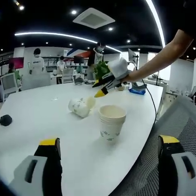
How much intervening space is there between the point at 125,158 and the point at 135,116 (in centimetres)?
24.8

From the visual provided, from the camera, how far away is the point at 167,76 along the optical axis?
381.5 cm

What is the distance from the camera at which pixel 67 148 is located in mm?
207

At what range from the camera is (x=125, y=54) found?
17.722ft

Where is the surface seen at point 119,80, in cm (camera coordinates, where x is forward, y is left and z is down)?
(35.1, -8.8, -7.5)

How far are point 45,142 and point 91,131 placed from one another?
220mm

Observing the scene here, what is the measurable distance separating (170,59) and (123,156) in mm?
385

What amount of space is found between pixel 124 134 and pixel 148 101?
17.72 inches

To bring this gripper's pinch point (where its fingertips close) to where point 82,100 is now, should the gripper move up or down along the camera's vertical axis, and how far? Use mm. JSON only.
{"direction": "up", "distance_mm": 37}

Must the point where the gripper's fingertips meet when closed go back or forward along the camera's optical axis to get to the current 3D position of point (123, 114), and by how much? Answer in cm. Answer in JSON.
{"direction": "forward", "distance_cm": 9.3}

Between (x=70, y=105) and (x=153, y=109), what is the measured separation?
0.486 m

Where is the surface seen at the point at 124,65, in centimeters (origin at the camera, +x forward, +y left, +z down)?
(29.9, -9.7, -12.3)

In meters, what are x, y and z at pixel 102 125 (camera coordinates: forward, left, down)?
(0.206, -0.012, 0.067)

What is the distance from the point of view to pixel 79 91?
792 millimetres

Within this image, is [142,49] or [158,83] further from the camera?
[142,49]

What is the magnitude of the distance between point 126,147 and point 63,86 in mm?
974

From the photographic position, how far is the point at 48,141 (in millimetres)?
85

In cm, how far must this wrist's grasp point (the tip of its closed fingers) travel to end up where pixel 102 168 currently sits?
11.7

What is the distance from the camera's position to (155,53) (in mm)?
4109

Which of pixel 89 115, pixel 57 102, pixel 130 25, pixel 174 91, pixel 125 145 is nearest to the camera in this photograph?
pixel 125 145

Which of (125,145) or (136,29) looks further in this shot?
(136,29)

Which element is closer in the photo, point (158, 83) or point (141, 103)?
point (141, 103)

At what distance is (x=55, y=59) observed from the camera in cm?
451.7

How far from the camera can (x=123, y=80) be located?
35.7 cm

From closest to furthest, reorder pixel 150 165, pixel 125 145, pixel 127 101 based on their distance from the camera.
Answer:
pixel 150 165 < pixel 125 145 < pixel 127 101

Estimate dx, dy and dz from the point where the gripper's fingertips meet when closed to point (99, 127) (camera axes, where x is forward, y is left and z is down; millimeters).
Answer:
(186, 10, 60)

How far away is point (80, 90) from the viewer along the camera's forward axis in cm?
81.9
